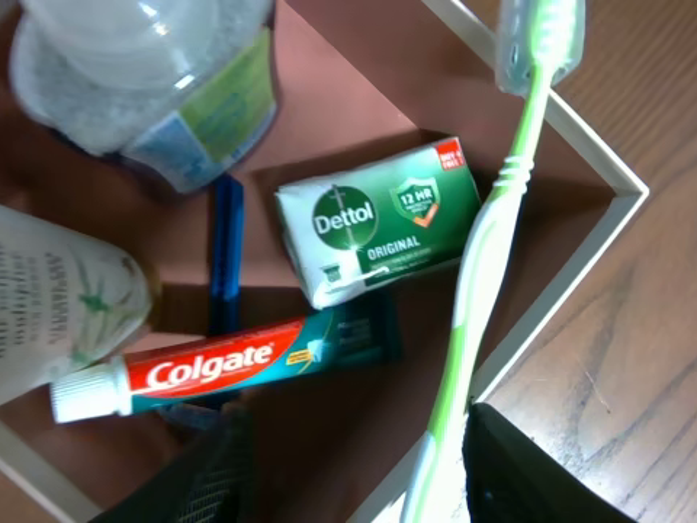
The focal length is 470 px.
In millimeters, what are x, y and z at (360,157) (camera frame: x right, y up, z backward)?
(6, 51, -233)

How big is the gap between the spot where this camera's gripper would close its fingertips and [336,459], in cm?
13.0

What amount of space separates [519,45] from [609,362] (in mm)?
180

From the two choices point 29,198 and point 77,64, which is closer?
point 77,64

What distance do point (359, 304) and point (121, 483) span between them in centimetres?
11.5

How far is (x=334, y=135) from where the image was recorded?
0.761ft

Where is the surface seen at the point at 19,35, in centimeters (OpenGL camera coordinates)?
(-8.6, 5.9, -12.2)

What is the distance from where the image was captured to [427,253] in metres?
0.207

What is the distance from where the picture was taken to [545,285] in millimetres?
161

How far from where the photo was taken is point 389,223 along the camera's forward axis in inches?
8.04

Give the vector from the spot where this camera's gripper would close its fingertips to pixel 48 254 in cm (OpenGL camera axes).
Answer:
(-8.1, 3.6, -3.3)

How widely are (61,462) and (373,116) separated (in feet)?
0.623

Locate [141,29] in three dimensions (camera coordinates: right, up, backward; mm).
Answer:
(-48, 53, -108)

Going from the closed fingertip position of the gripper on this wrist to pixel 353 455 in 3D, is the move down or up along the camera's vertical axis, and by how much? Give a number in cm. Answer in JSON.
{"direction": "down", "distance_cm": 4.7}

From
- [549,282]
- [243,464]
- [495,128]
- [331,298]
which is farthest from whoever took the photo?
[331,298]

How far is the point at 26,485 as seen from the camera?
12.9 cm

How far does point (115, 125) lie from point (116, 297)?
0.063m

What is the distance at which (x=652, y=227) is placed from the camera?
0.248 m

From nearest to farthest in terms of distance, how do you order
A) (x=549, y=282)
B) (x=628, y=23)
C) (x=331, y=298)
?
(x=549, y=282) → (x=331, y=298) → (x=628, y=23)

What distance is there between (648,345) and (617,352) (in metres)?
0.018

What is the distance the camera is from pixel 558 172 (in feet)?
0.569

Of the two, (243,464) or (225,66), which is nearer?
(243,464)

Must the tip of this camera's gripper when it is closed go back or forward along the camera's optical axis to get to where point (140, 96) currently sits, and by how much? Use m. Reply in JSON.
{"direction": "forward", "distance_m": 0.030}

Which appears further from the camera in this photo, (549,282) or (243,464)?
(549,282)

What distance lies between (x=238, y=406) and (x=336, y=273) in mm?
79

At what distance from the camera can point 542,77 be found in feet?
0.423

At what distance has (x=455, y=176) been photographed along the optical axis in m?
0.211
